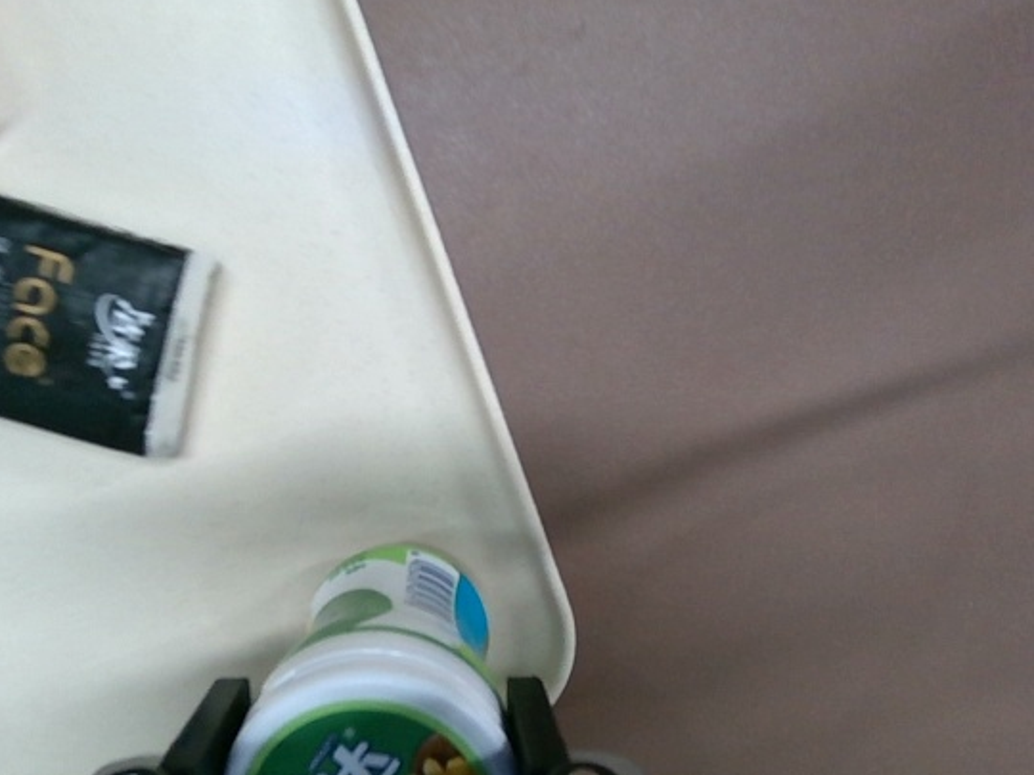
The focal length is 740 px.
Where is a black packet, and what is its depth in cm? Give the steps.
Location: (35, 316)
Edges: (11, 417), (68, 216)
Size in pixels = √((68 - 11)² + (417 - 216)²) = 209 px
Physical size ≈ 5.1 cm
Distance from the camera = focal length × physical size / size in pixels = 740 × 5.1 / 209 = 18.1 cm
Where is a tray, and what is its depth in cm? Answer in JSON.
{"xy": [35, 596], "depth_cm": 22.1}
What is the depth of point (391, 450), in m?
0.209
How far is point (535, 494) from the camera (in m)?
0.212
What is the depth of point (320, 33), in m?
0.189
